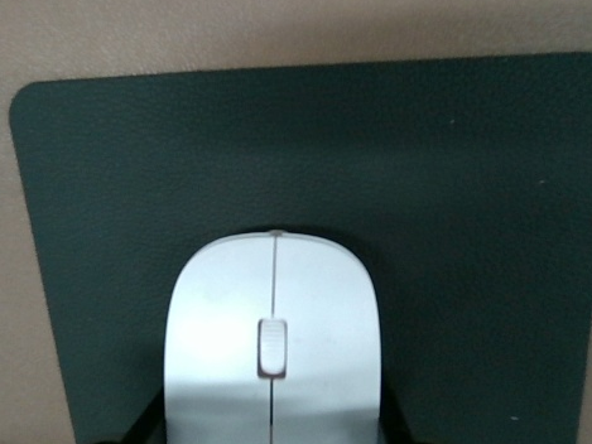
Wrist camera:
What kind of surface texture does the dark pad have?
The dark pad has a fine, pebbled texture that looks like leather.
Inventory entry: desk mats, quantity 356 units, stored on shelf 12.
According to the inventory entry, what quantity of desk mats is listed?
356 units
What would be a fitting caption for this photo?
A white computer mouse rests on a dark mouse pad on a tan surface.
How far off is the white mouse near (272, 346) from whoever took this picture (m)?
0.121m.
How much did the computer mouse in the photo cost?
The photo can't show what the mouse cost, so I can't tell.
